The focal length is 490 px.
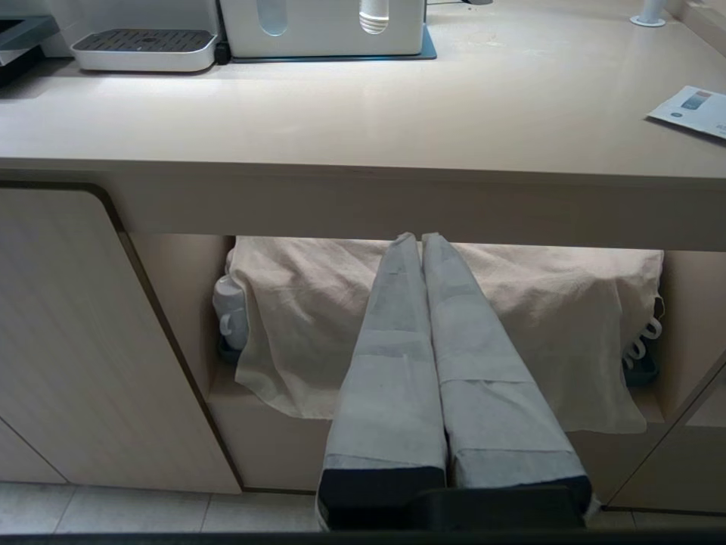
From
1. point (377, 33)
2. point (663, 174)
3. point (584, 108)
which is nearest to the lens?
point (663, 174)

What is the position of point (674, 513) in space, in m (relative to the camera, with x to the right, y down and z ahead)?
(0.710, 0.550, 1.089)

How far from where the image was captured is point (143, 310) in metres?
0.692

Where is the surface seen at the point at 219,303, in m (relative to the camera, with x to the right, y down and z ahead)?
(-0.243, 0.052, 0.841)

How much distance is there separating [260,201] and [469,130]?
0.820 ft

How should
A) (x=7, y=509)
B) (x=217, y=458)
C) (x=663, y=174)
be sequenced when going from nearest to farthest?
(x=663, y=174), (x=217, y=458), (x=7, y=509)

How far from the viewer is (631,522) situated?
1078 mm

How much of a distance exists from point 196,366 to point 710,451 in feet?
3.103

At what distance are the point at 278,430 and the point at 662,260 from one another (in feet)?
2.501

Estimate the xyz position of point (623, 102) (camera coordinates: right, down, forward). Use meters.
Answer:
(0.326, -0.213, 0.608)

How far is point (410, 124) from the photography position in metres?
0.574

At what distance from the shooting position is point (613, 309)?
2.564 ft

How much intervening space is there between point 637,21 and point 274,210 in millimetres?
730

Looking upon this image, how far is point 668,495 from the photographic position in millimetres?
1027

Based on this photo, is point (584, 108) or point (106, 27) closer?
point (584, 108)

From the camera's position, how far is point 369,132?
560 mm

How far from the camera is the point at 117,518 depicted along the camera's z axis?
1137 mm

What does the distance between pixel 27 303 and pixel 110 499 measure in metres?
0.683

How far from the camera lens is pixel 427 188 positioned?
20.50 inches

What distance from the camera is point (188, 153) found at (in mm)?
537

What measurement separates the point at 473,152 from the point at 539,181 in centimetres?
7.5

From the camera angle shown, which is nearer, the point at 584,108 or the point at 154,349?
the point at 584,108

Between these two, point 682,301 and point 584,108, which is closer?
point 584,108
